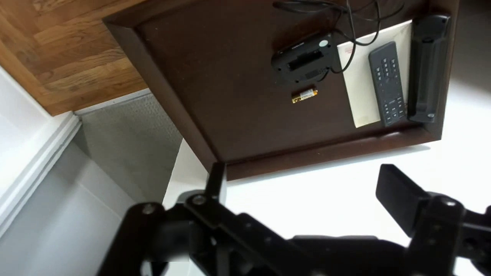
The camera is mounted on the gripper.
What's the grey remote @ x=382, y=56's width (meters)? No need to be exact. About 0.05m
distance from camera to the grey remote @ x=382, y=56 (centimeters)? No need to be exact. About 44cm
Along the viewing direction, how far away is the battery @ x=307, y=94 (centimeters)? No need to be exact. About 53cm
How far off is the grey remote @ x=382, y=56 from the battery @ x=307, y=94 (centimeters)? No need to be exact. About 14cm
